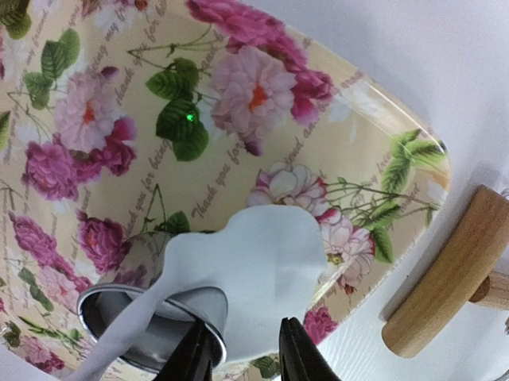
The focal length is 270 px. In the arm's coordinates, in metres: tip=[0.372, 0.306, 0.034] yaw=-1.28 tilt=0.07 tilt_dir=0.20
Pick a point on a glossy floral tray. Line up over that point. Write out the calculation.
Glossy floral tray: pixel (169, 115)
Going straight down, the gripper lands at: (254, 325)
Offset right in the image ≈ -0.030 m
Offset up in the image ≈ 0.073 m
Image right, in the arm's axes = (cos(yaw), sin(yaw)) = (cos(-1.28), sin(-1.28)) = (0.287, -0.958)
Image up, in the arm's axes = (-sin(yaw), cos(yaw)) = (0.958, 0.287)
Move = offset right * image right + offset up * image up = -0.030 * (0.287, -0.958) + 0.073 * (0.958, 0.287) = (0.061, 0.050) m
New position = tip + move = (0.372, 0.306) + (0.061, 0.050) = (0.433, 0.356) m
Distance to move = sqrt(0.061^2 + 0.050^2) = 0.079 m
Lined up before the move (within 0.02 m)? 0.079 >= 0.02, so no
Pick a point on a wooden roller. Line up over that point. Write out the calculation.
Wooden roller: pixel (479, 240)
Going straight down, the gripper lands at: (254, 325)
Offset right in the image ≈ 0.108 m
Offset up in the image ≈ 0.023 m
Image right, in the arm's axes = (cos(yaw), sin(yaw)) = (cos(-1.28), sin(-1.28)) = (0.287, -0.958)
Image up, in the arm's axes = (-sin(yaw), cos(yaw)) = (0.958, 0.287)
Move = offset right * image right + offset up * image up = 0.108 * (0.287, -0.958) + 0.023 * (0.958, 0.287) = (0.053, -0.097) m
New position = tip + move = (0.372, 0.306) + (0.053, -0.097) = (0.425, 0.209) m
Distance to move = sqrt(0.053^2 + (-0.097)^2) = 0.111 m
Lined up before the move (within 0.02 m)? 0.111 >= 0.02, so no
